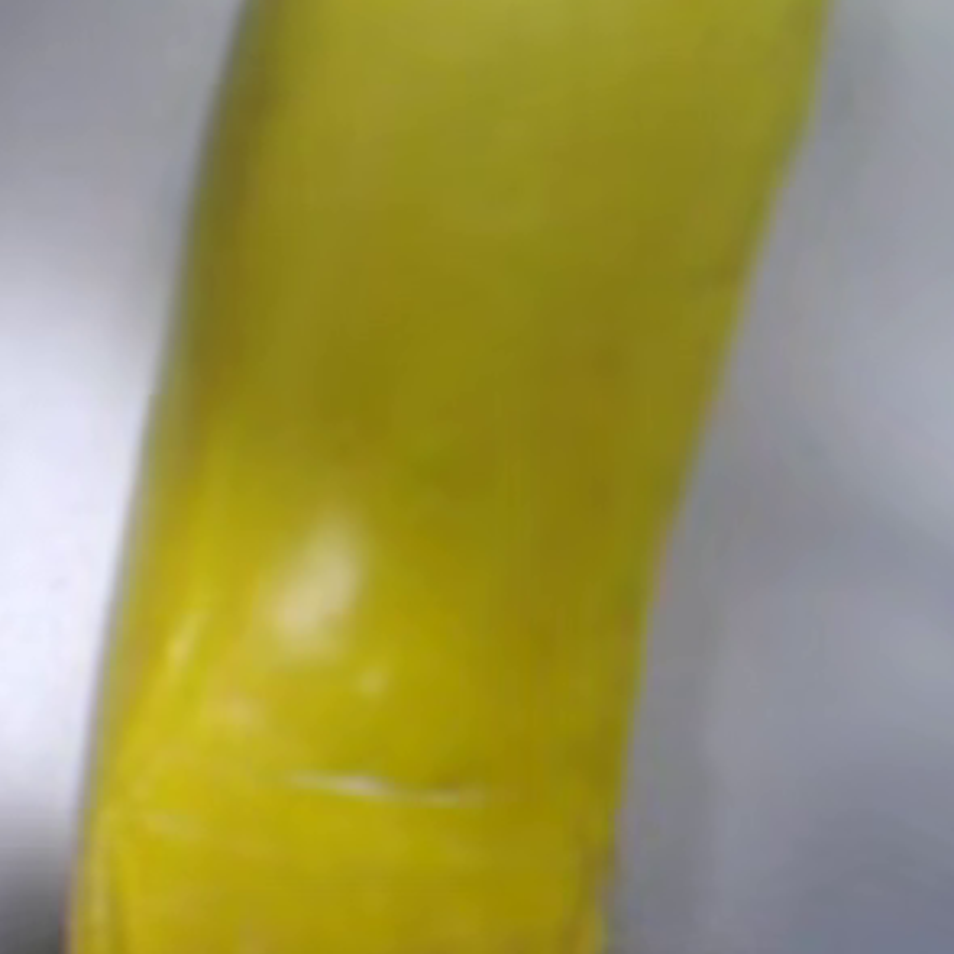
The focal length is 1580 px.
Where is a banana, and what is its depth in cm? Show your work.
Position in the image: (396, 729)
Opposite edges: (98, 705), (621, 776)
Size in the image = √((621 - 98)² + (776 - 705)²) = 528 px
Actual size ≈ 3.4 cm
Distance from the camera = focal length · actual size / size in the image = 1580 · 3.4 / 528 = 10.2 cm
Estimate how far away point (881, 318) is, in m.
0.108
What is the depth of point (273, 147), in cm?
9.6
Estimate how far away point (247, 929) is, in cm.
9.9
